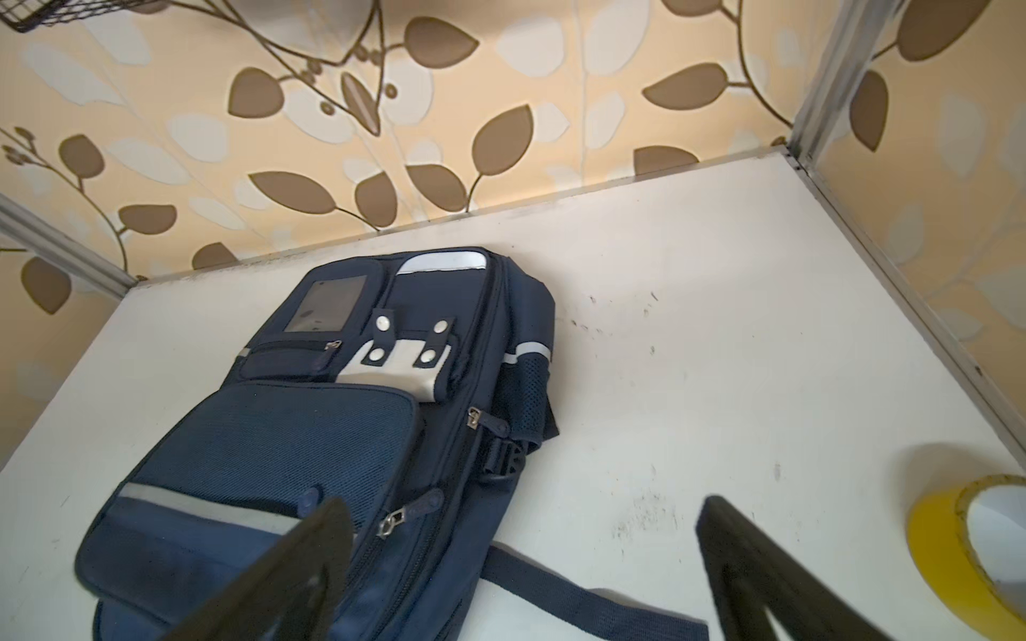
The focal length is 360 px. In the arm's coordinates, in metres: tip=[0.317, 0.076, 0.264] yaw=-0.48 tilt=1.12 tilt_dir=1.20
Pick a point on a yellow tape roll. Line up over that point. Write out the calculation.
Yellow tape roll: pixel (938, 564)
Spot straight below the gripper: (584, 578)
Error right in the picture ≈ 0.240 m
Error up in the picture ≈ 0.007 m
Picture right, in the arm's axes = (cos(yaw), sin(yaw)) = (cos(-0.48), sin(-0.48)) = (0.887, -0.462)
Picture up, in the arm's axes = (-sin(yaw), cos(yaw)) = (0.462, 0.887)
Move = error right × picture right + error up × picture up = 0.240 × (0.887, -0.462) + 0.007 × (0.462, 0.887) = (0.216, -0.105) m
New position = tip + move = (0.317, 0.076) + (0.216, -0.105) = (0.533, -0.029) m
Distance to move = √(0.216² + (-0.105)²) = 0.240 m
Lined up already (within 0.02 m)? 0.240 ≥ 0.02, so no
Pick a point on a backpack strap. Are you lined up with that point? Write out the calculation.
Backpack strap: pixel (607, 619)
Spot straight below the gripper: (584, 578)
Error right in the picture ≈ 0.015 m
Error up in the picture ≈ -0.024 m
Picture right, in the arm's axes = (cos(yaw), sin(yaw)) = (cos(-0.48), sin(-0.48)) = (0.887, -0.462)
Picture up, in the arm's axes = (-sin(yaw), cos(yaw)) = (0.462, 0.887)
Move = error right × picture right + error up × picture up = 0.015 × (0.887, -0.462) + (-0.024) × (0.462, 0.887) = (0.002, -0.028) m
New position = tip + move = (0.317, 0.076) + (0.002, -0.028) = (0.319, 0.048) m
Distance to move = √(0.002² + (-0.028)²) = 0.028 m
Lined up (within 0.02 m)? 0.028 ≥ 0.02, so no
